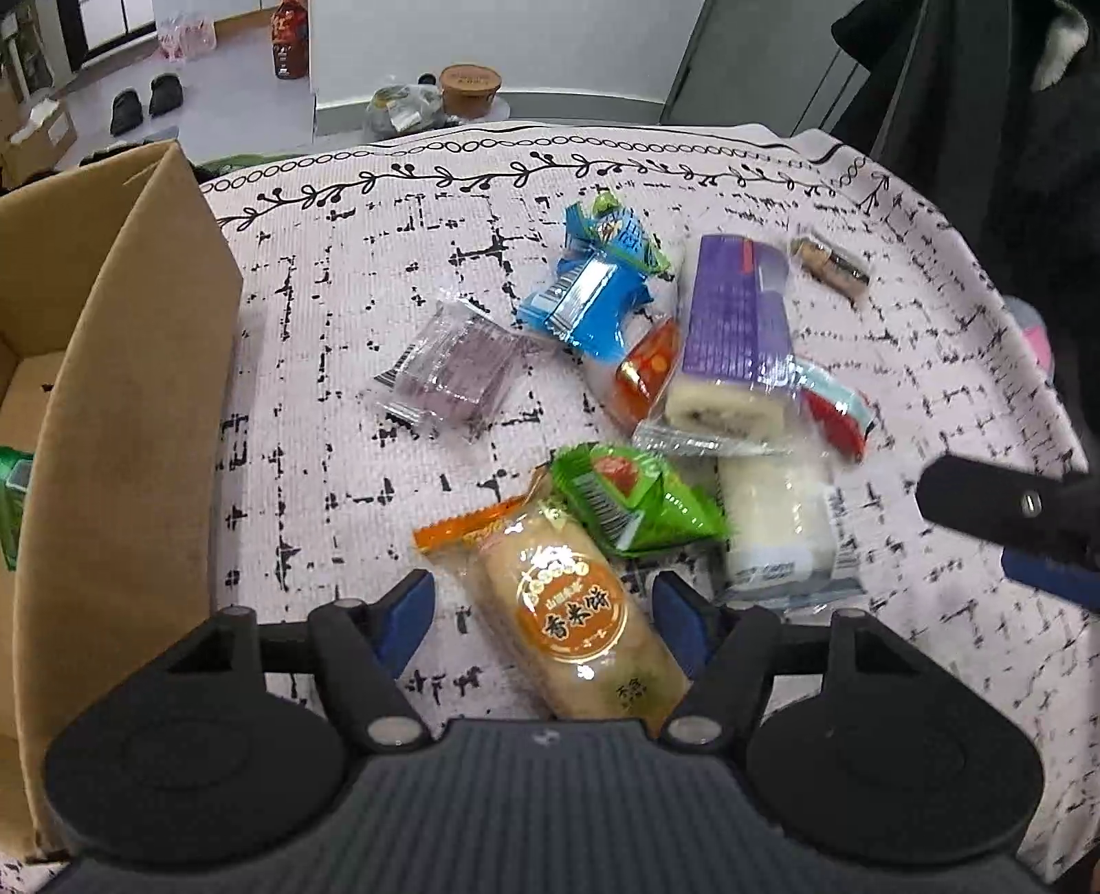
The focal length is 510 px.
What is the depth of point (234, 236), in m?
0.205
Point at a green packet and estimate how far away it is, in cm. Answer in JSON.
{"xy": [632, 500], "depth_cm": 14.6}
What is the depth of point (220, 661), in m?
0.075
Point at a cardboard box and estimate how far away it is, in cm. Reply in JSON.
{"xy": [116, 594], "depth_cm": 8.3}
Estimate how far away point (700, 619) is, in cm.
10.6
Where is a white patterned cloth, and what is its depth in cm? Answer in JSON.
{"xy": [345, 243], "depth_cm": 21.1}
